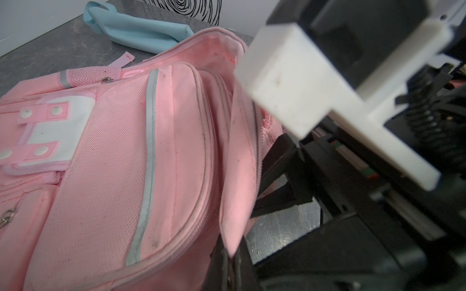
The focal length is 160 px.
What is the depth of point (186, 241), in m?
0.10
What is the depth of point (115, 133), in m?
0.18
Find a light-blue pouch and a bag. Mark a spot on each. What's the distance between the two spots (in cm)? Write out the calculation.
Light-blue pouch: pixel (141, 30), depth ≈ 37.2 cm
Bag: pixel (101, 176), depth ≈ 15.2 cm
Difference in the image plane ≈ 28.8 cm
Depth difference = 37.2 - 15.2 = 22.0 cm
Total distance = √(difference in the image plane² + depth difference²) = √(28.8² + 22.0²) = 36.2 cm
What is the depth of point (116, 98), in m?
0.20
